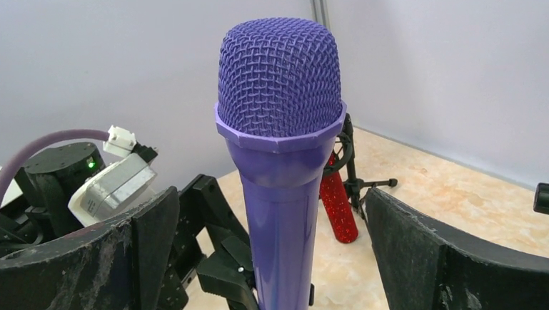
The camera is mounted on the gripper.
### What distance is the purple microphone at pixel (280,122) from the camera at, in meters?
0.098 meters

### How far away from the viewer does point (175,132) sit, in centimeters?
76.1 centimeters

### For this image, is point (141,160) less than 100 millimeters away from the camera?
Nope

